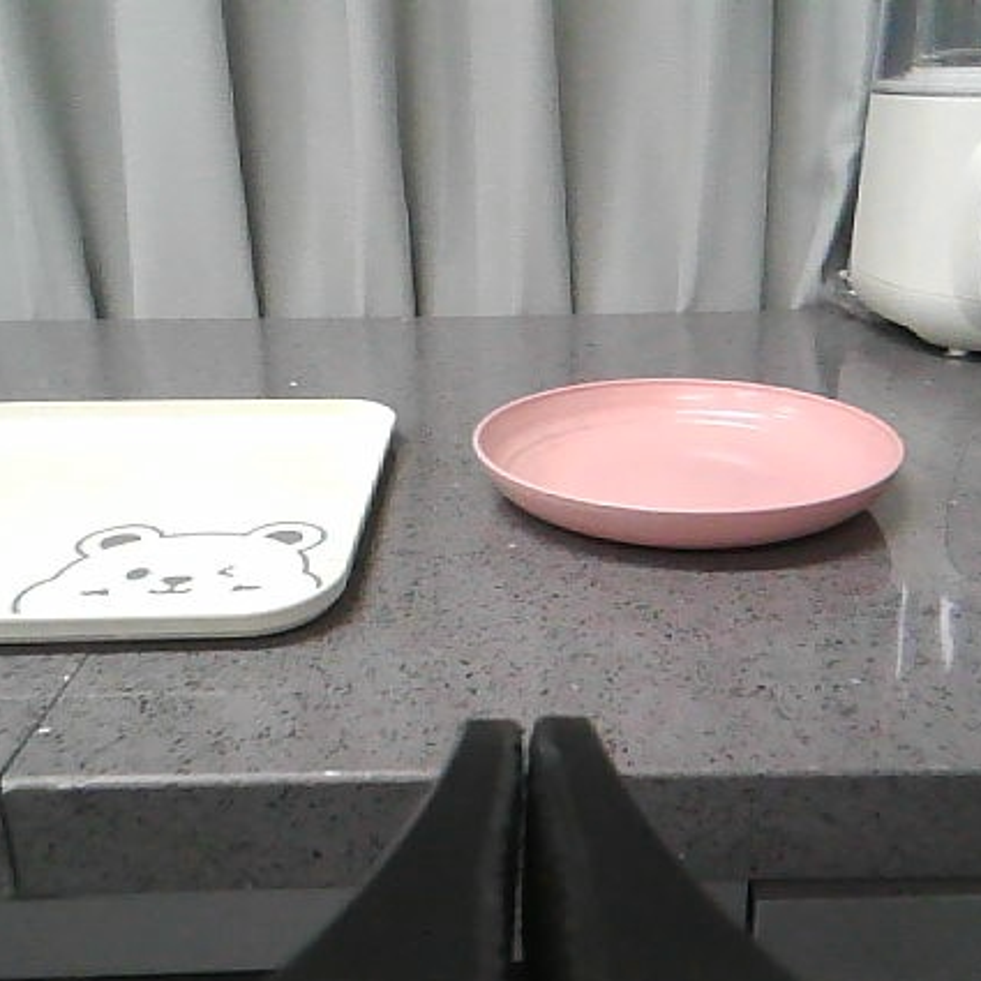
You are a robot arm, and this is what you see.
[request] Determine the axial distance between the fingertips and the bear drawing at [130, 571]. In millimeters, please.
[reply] About 319 mm
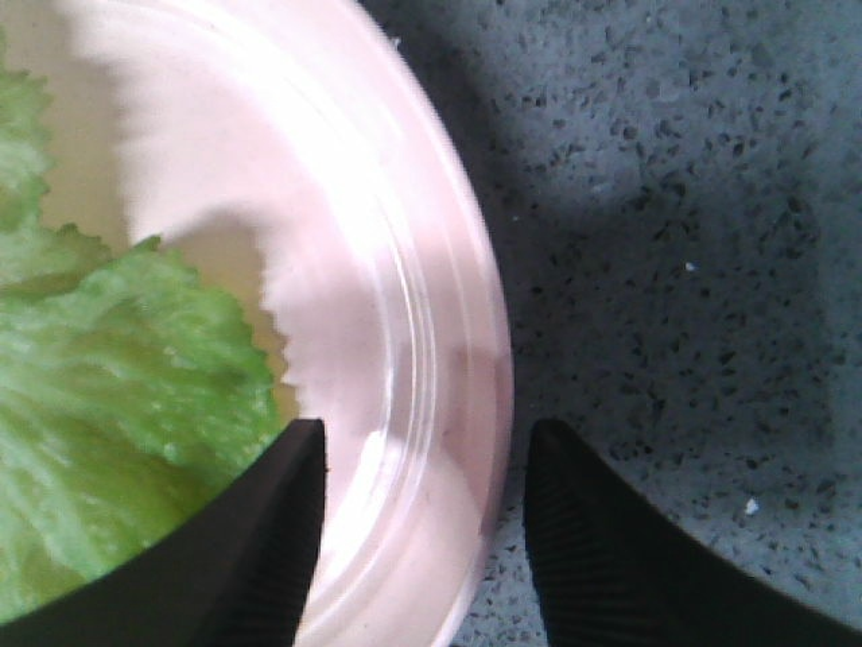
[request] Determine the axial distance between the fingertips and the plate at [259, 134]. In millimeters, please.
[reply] About 38 mm
